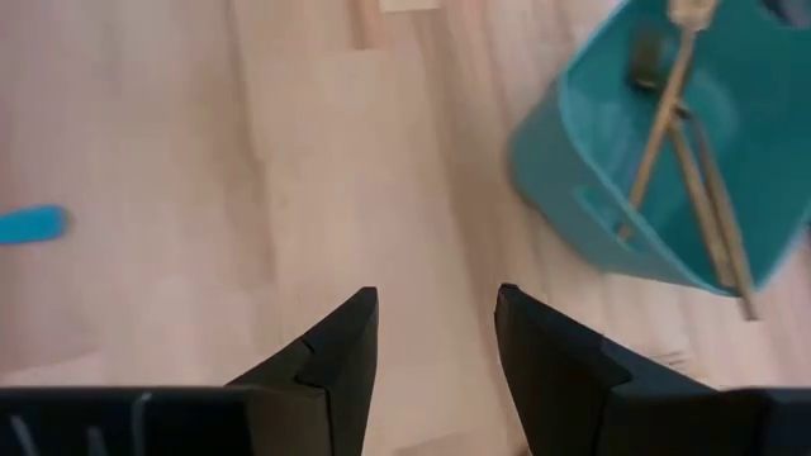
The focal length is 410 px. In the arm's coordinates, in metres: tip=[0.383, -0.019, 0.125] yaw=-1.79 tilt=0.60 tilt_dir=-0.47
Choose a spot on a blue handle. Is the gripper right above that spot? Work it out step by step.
Blue handle: pixel (34, 223)
Going straight down, the gripper lands at: (382, 311)
Gap right in the picture ≈ -0.182 m
Gap up in the picture ≈ 0.044 m
Picture right, in the arm's axes = (cos(yaw), sin(yaw)) = (cos(-1.79), sin(-1.79)) = (-0.217, -0.976)
Picture up, in the arm's axes = (-sin(yaw), cos(yaw)) = (0.976, -0.217)
Move = gap right * picture right + gap up * picture up = -0.182 * (-0.217, -0.976) + 0.044 * (0.976, -0.217) = (0.082, 0.168) m
Target = tip + move = (0.383, -0.019) + (0.082, 0.168) = (0.465, 0.149) m
Length of the move = sqrt(0.082^2 + 0.168^2) = 0.187 m
Lined up (within 0.02 m)? 0.187 >= 0.02, so no
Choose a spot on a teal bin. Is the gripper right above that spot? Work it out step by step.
Teal bin: pixel (555, 151)
Going straight down, the gripper lands at: (382, 311)
Gap right in the picture ≈ 0.078 m
Gap up in the picture ≈ 0.078 m
Picture right, in the arm's axes = (cos(yaw), sin(yaw)) = (cos(-1.79), sin(-1.79)) = (-0.217, -0.976)
Picture up, in the arm's axes = (-sin(yaw), cos(yaw)) = (0.976, -0.217)
Move = gap right * picture right + gap up * picture up = 0.078 * (-0.217, -0.976) + 0.078 * (0.976, -0.217) = (0.059, -0.093) m
Target = tip + move = (0.383, -0.019) + (0.059, -0.093) = (0.442, -0.112) m
Length of the move = sqrt(0.059^2 + (-0.093)^2) = 0.110 m
Lined up (within 0.02 m)? 0.110 >= 0.02, so no
